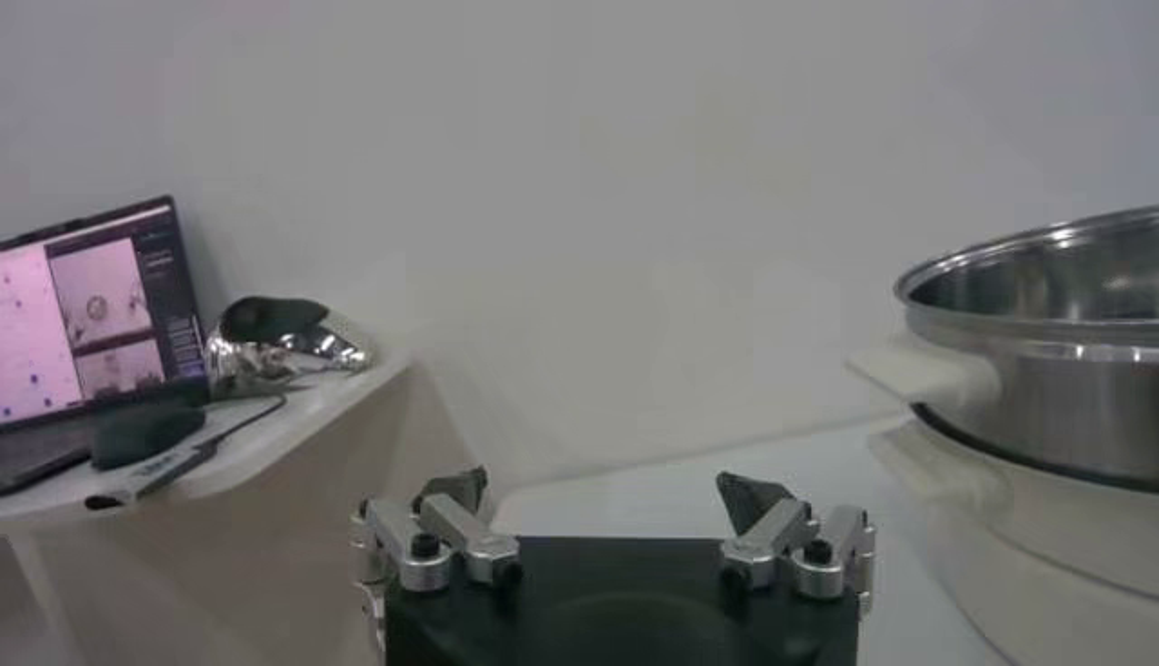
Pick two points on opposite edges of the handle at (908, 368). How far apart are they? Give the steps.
Physical size: about 7.6 cm
Endpoints: (858, 352), (996, 397)
Apparent size = sqrt((996 - 858)^2 + (397 - 352)^2) = 145 px
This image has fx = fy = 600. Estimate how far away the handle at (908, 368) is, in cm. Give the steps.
Depth = focal length * physical size / apparent size = 600 * 7.6 / 145 = 31.4 cm
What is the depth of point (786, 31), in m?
0.626
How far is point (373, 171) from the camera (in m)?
0.701
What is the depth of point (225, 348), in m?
0.673
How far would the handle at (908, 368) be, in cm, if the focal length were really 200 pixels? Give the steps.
Depth = focal length * physical size / apparent size = 200 * 7.6 / 145 = 10.5 cm
